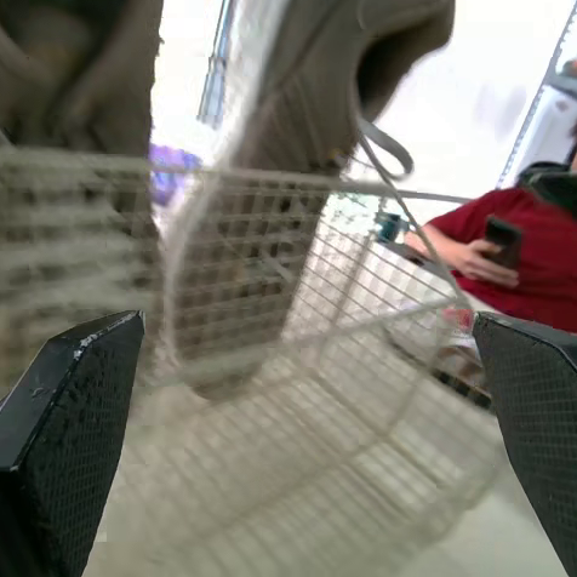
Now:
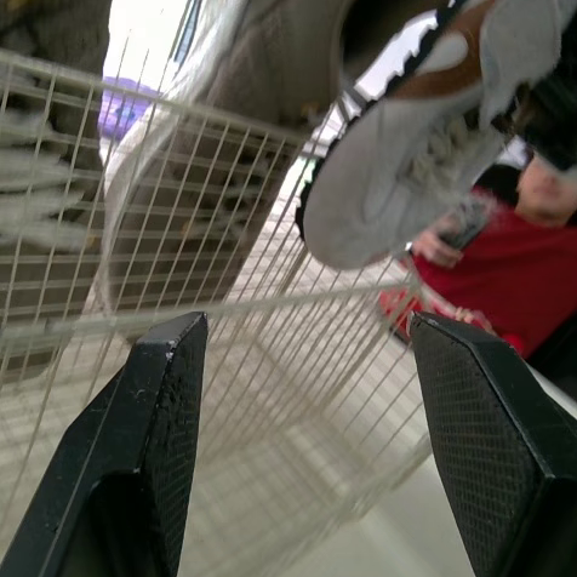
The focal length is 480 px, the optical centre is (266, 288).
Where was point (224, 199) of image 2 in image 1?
[267, 246]
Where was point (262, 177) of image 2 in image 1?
[299, 222]
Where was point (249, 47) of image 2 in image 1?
[273, 109]
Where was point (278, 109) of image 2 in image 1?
[307, 159]
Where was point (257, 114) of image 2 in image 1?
[288, 166]
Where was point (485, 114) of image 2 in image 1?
moved
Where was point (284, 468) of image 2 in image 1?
[358, 495]
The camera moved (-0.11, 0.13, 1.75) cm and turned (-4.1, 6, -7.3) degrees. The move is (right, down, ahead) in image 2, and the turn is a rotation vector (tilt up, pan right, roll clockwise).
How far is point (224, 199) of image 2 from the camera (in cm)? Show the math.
Match in image 1: (267, 246)
Lens distortion: small
Without the rotation = (267, 246) rotated by (4.1, -6, 7.3) degrees = (224, 208)
Shift in y = 208 - 199 = 9 px, too small to triangulate
Depth ~ 25.0 cm
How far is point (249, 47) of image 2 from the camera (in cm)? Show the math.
Match in image 1: (273, 109)
Lens distortion: small
Without the rotation = (273, 109) rotated by (4.1, -6, 7.3) degrees = (248, 68)
Shift in y = 68 - 47 = 21 px
Pixels from centre = 68 - 288 = -220 px
Depth = (focal length * move down - pixels from centre * move ahead) / shift = (480 * 0.13 - (-220) * 1.75) / 21 = (62.4 - (-385)) / 21 = 447.4 / 21 = 21.3 cm
